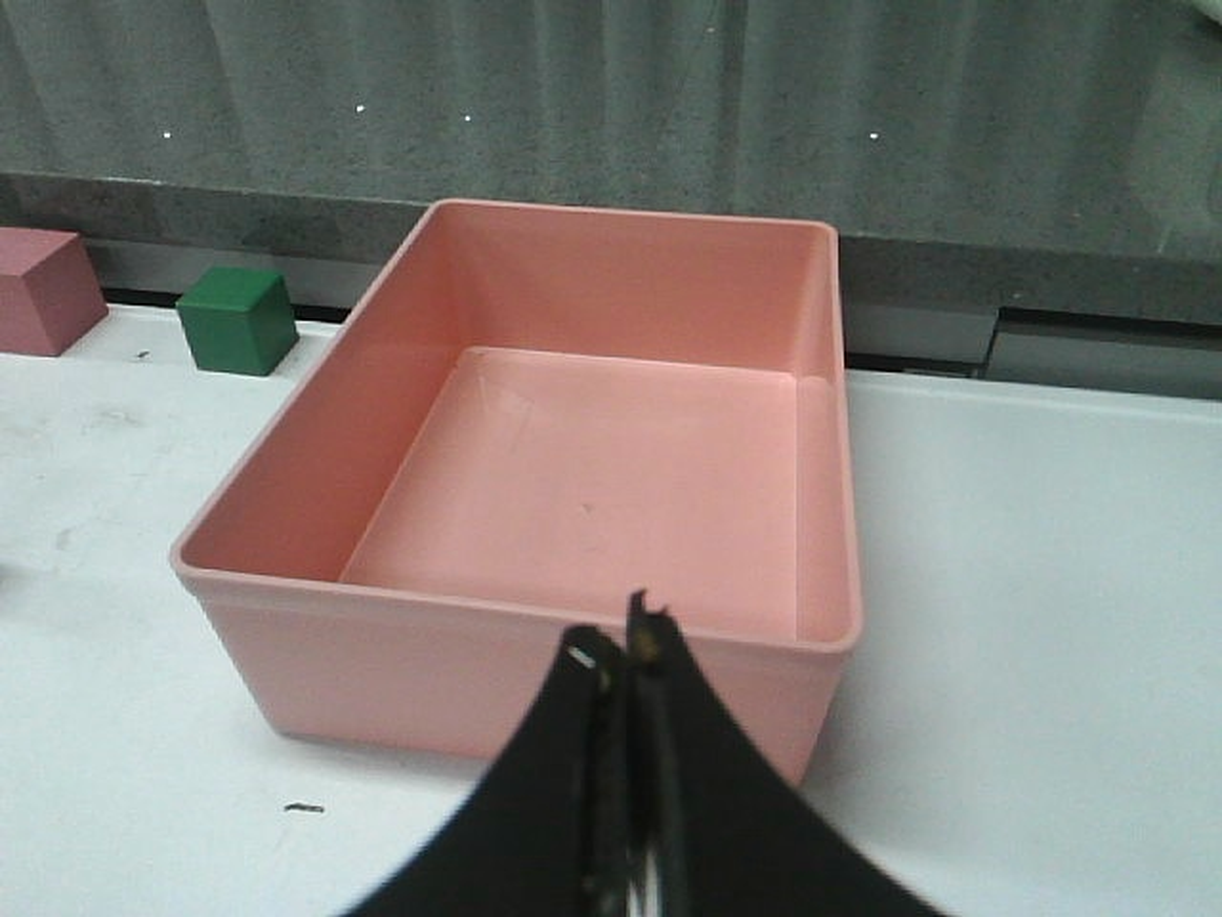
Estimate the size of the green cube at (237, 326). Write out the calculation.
True size ~ 6.7 cm
Opposite edges: (237, 268), (237, 373)
Size in pixels = 373 - 268 = 105 px
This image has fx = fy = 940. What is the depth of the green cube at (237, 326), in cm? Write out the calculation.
Distance from the camera = focal length * true size / size in pixels = 940 * 6.7 / 105 = 60.0 cm
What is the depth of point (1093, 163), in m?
0.624
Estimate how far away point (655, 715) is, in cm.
8.9
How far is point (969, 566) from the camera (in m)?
0.467
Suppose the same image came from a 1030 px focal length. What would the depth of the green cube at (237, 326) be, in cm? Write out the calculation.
Distance from the camera = focal length * true size / size in pixels = 1030 * 6.7 / 105 = 65.7 cm
